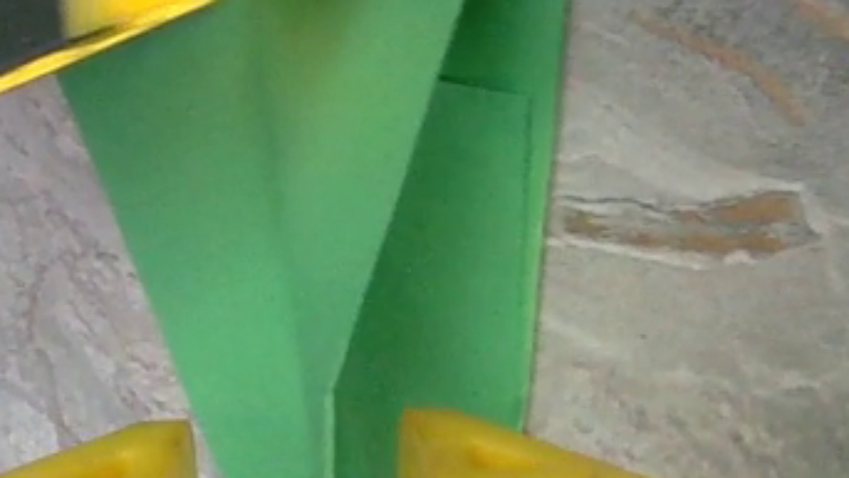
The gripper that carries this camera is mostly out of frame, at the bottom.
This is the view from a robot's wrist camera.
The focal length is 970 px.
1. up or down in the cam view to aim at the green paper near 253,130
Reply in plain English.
Up from the camera's view.
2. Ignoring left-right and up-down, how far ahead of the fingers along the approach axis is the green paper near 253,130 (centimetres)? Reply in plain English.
That'd be 5.0 centimeters.
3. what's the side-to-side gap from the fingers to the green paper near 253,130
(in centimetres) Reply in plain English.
It's 0.6 centimeters to the left.
